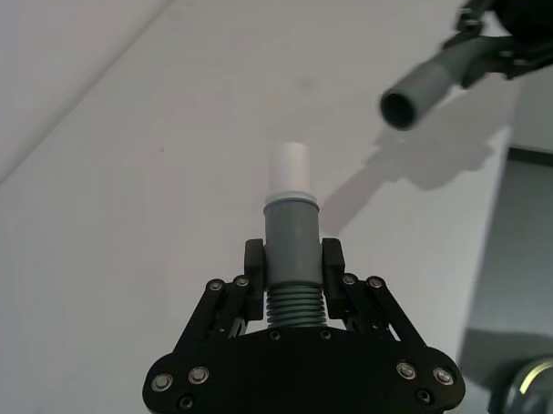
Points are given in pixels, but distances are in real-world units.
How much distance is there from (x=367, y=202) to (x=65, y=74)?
38.1cm

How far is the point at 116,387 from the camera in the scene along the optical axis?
0.826 feet

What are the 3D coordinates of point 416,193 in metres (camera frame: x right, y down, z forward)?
(0.107, -0.010, 0.272)

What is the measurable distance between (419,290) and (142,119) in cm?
32.2

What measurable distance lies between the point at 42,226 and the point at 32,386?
0.482 ft

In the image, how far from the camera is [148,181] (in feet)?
1.129

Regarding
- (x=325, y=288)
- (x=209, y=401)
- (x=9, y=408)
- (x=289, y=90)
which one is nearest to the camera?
(x=209, y=401)

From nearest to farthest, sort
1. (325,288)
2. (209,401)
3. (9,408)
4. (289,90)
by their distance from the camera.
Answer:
(209,401) < (325,288) < (9,408) < (289,90)

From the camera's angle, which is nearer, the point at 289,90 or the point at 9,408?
the point at 9,408

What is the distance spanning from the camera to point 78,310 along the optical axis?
11.46 inches

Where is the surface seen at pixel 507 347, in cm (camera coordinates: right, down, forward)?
(56.8, 34.4, 86.1)

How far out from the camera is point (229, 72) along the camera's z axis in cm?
38.5

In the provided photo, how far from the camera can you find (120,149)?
372mm

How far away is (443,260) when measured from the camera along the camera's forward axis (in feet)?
0.819

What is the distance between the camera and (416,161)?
0.937 ft

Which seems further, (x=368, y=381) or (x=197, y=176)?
(x=197, y=176)

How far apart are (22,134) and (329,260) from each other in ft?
1.308

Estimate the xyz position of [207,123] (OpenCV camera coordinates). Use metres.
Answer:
(-0.069, -0.083, 0.359)

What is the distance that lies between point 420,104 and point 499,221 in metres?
1.004

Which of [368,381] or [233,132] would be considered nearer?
[368,381]

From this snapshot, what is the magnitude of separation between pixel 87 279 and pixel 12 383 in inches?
3.45

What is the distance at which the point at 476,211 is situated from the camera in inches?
10.24

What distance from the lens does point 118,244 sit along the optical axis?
0.317 m
